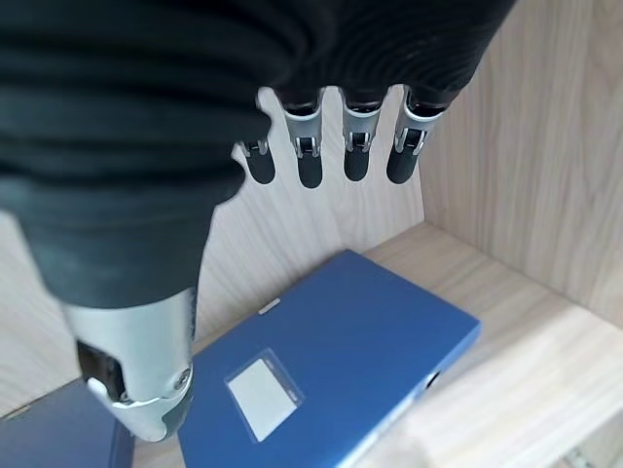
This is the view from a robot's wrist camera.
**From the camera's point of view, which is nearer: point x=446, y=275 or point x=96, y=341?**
Point x=96, y=341.

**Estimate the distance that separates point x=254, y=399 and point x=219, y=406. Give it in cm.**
4.3 cm.

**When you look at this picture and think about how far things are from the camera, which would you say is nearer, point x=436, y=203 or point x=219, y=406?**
Point x=219, y=406.

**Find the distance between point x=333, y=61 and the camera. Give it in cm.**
7.2 cm.

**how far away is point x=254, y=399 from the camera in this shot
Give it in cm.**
33.5 cm.

